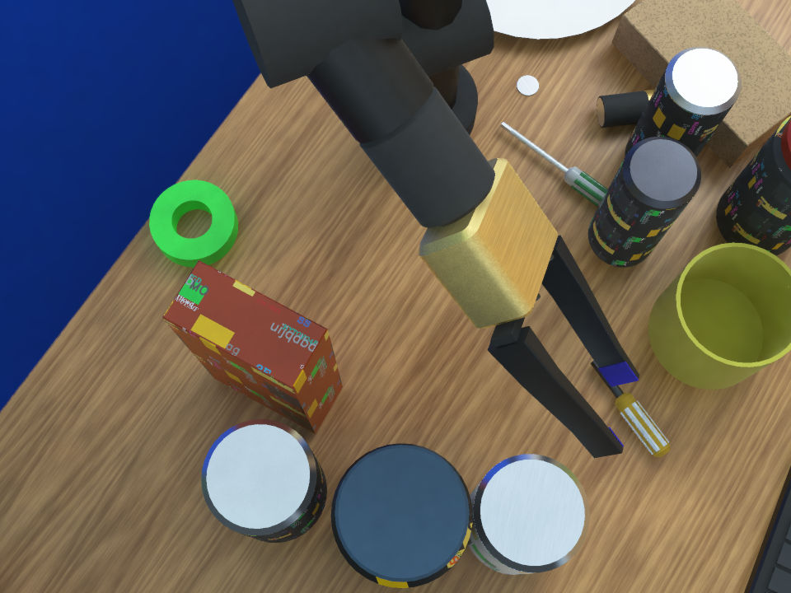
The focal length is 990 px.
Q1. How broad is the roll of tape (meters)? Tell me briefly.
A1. roughly 0.066 metres

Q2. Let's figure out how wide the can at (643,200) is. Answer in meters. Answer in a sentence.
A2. I'd estimate 0.051 metres.

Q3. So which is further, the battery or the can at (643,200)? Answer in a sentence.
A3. That's the battery.

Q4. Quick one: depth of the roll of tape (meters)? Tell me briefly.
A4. 0.786 metres or so.

